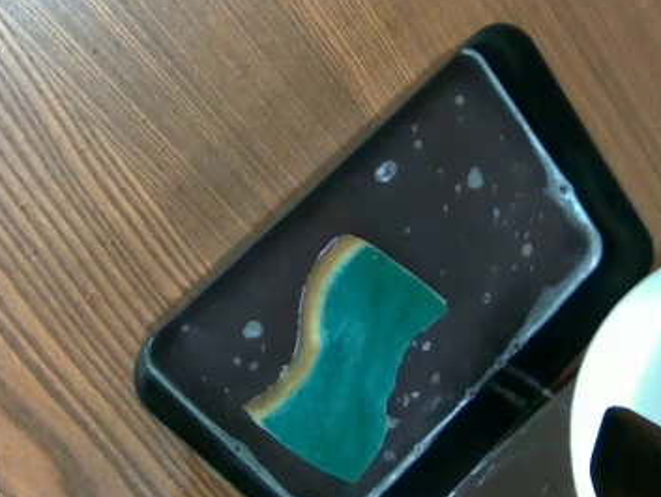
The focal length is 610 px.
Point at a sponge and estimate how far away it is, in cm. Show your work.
Position in the image: (367, 306)
Edge pixels: (299, 455), (393, 260)
Size in the image = sqrt((393 - 299)^2 + (455 - 260)^2) = 216 px
Real size: about 12.2 cm
Distance from the camera = focal length * real size / size in the image = 610 * 12.2 / 216 = 34.5 cm
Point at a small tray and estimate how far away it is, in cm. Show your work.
Position in the image: (470, 186)
Edge pixels: (233, 481), (585, 133)
Size in the image = sqrt((585 - 233)^2 + (481 - 133)^2) = 495 px
Real size: about 27.6 cm
Distance from the camera = focal length * real size / size in the image = 610 * 27.6 / 495 = 34.0 cm
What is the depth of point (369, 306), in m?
0.342
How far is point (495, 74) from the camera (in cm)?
34.5
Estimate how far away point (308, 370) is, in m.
0.337
